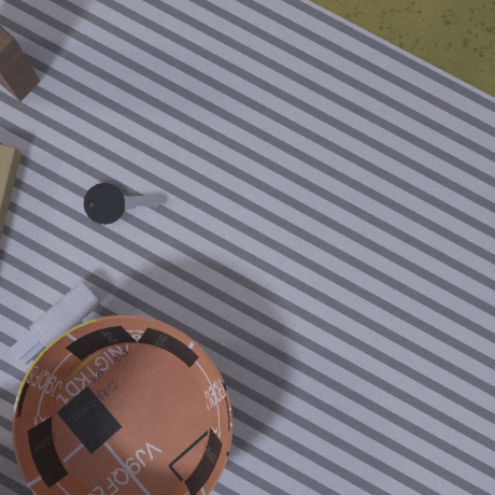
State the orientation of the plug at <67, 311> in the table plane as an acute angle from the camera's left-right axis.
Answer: ~42°
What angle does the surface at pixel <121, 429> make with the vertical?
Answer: ~90°
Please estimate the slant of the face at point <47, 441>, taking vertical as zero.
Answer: ~21°
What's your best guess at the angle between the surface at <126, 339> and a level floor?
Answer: ~68°
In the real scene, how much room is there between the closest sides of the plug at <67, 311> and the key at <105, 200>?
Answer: ~35 mm
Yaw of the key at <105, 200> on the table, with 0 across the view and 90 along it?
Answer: ~21°
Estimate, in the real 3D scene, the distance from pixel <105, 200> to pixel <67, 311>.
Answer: ~66 mm
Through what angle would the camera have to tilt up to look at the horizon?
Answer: ~80°
